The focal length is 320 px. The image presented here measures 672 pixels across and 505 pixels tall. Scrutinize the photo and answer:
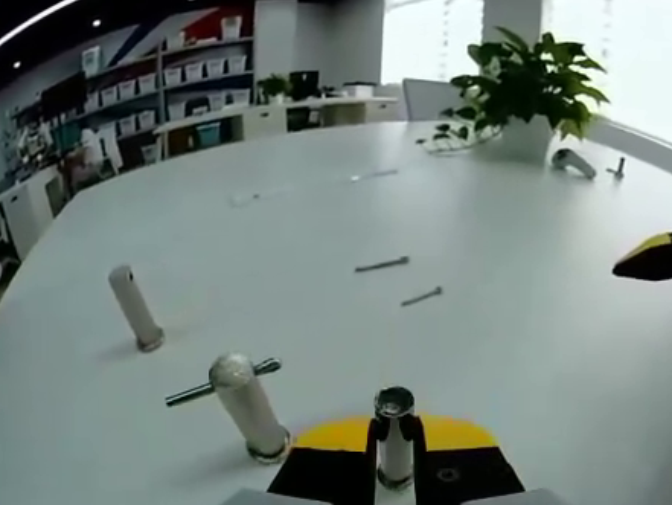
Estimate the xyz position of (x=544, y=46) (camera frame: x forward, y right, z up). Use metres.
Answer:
(0.575, 0.497, 0.548)

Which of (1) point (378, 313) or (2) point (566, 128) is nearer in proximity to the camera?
(1) point (378, 313)

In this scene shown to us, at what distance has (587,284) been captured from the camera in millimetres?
251

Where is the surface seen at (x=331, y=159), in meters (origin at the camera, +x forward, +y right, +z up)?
(0.667, -0.013, 0.196)

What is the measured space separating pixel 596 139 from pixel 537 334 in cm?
247.5

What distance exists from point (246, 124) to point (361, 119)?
3.969 feet

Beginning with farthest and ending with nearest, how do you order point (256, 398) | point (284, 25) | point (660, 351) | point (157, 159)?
point (284, 25)
point (157, 159)
point (660, 351)
point (256, 398)

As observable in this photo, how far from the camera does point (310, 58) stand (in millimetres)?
4977

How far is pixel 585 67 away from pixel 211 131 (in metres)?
4.945

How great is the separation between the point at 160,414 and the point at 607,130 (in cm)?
268.3

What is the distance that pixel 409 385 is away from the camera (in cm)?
18.2

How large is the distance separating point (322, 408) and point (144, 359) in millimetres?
147

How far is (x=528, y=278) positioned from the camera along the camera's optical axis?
0.267 m

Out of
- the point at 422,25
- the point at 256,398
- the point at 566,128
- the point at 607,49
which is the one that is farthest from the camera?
the point at 422,25

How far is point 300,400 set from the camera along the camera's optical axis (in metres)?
0.178

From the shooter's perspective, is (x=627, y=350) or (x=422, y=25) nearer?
(x=627, y=350)

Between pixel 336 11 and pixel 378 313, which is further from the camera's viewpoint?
pixel 336 11

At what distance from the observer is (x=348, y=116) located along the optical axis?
3.406 m

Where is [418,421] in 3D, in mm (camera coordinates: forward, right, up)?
(97, 27, -58)

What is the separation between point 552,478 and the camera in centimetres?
11.0

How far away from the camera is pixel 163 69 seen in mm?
3919

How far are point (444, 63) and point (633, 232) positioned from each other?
3436 millimetres

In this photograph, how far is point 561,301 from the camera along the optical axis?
0.234m
